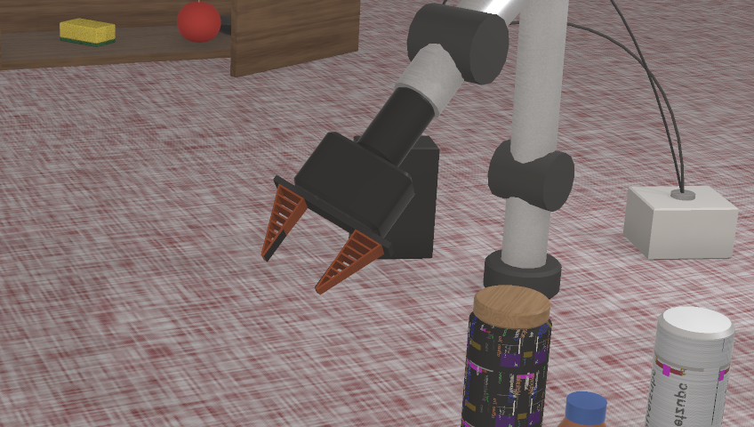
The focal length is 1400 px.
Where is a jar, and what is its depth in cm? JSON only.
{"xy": [507, 358], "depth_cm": 115.3}
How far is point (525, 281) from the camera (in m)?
1.54
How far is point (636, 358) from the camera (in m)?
1.42
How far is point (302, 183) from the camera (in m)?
1.25
